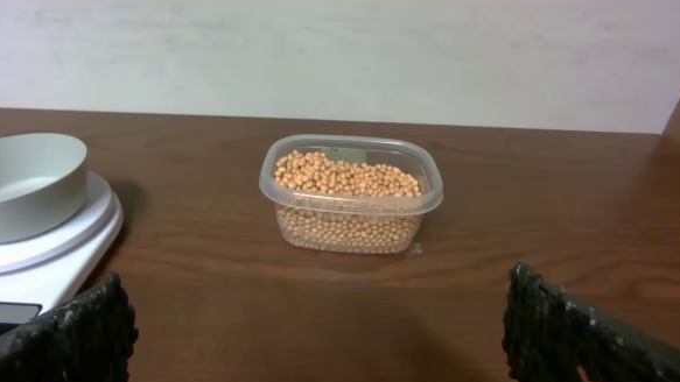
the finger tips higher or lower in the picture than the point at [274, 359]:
higher
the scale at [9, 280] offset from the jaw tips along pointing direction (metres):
0.16
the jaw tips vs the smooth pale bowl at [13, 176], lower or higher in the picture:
lower
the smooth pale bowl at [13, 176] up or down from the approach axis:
down
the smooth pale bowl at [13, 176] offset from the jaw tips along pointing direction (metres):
0.25
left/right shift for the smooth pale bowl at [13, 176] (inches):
11 left
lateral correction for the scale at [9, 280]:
left
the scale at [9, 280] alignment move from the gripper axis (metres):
0.23 left and 0.12 down
